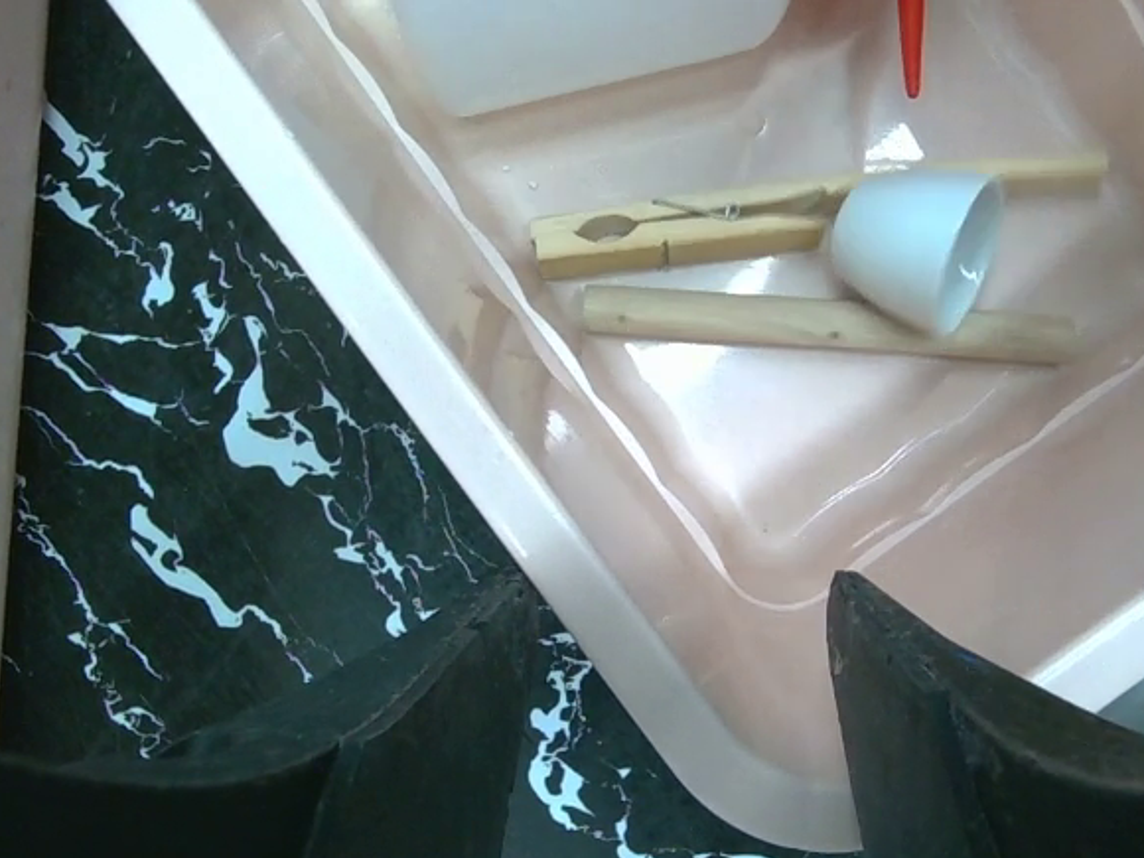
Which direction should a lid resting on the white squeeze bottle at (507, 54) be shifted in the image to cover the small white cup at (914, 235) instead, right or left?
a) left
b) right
b
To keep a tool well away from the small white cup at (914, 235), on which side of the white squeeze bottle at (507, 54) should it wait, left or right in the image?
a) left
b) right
a
